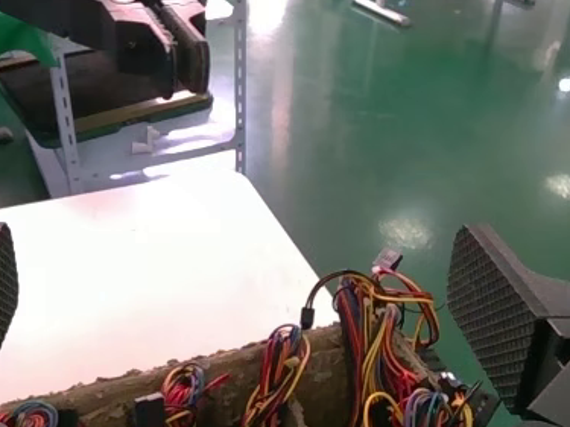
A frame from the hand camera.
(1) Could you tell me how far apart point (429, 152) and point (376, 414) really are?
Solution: 2.35 meters
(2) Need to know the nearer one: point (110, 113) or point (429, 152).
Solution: point (110, 113)
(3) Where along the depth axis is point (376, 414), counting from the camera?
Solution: 0.45 meters
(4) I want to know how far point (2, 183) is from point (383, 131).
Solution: 1.55 meters
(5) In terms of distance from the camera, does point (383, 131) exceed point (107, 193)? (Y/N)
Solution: Y
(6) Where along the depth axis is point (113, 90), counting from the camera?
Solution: 1.94 meters
